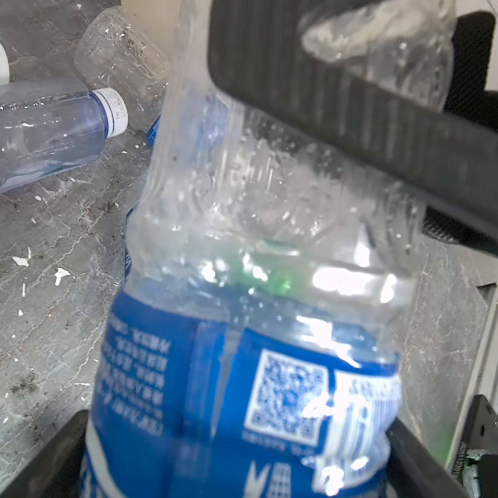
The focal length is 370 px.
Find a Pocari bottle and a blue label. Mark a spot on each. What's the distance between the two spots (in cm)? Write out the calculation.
Pocari bottle: at (246, 399), depth ≈ 5.8 cm
Blue label: at (257, 485), depth ≈ 5.7 cm
Offset across the image ≈ 1.2 cm
Depth offset = 5.8 − 5.7 = 0.1 cm
Straight-line distance = √(offset across the image² + depth offset²) = √(1.2² + 0.1²) = 1.2 cm
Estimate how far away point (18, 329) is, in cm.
22.1
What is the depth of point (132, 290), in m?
0.068
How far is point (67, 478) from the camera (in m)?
0.075
